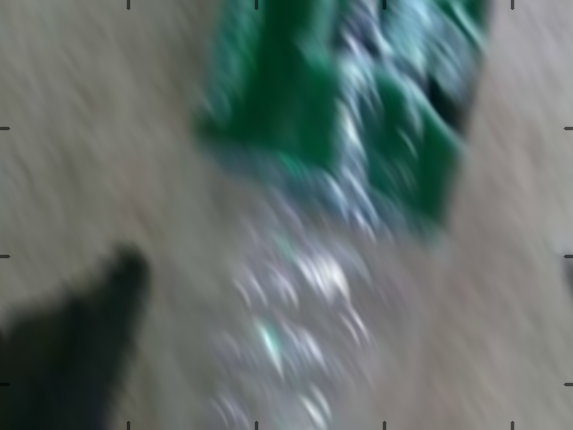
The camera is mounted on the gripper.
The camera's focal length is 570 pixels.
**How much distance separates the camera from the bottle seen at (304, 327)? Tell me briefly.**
11.4 cm or so.

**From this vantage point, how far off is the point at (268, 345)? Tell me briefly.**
About 11.4 cm.

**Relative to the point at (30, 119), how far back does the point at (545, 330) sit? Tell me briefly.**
Just about 4.5 cm.

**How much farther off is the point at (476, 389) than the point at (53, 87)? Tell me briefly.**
3.3 cm.

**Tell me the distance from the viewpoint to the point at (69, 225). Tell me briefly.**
14.8 cm, roughly.

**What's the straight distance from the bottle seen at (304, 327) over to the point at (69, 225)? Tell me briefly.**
Looks like 6.9 cm.

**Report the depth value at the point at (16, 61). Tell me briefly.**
Its depth is about 14.7 cm.

